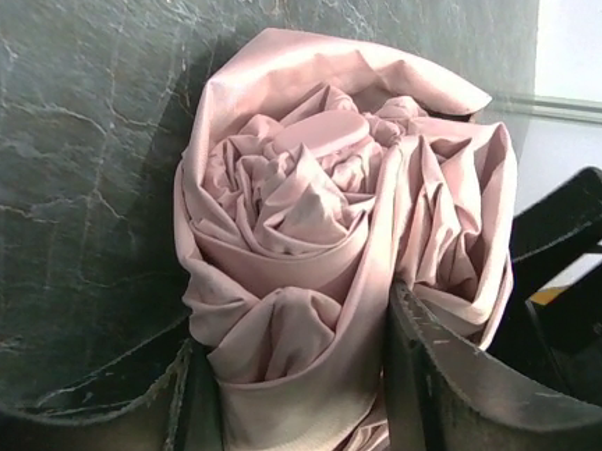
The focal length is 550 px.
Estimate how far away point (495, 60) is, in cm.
47.4
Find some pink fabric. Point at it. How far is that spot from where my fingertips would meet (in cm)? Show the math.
Where the fingertips would meet: at (308, 299), depth ≈ 14.9 cm
Pink fabric: at (297, 233), depth ≈ 11.4 cm
Ahead = object depth - fingertip depth = 11.4 - 14.9 = -3.5 cm
Right of the fingertips ≈ -0.2 cm
Down from the fingertips ≈ -1.8 cm
Total distance = sqrt(ahead^2 + right^2 + down^2) = sqrt((-3.5)^2 + (-0.2)^2 + (-1.8)^2) = 3.9 cm
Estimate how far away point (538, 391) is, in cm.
7.9
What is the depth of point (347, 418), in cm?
12.6
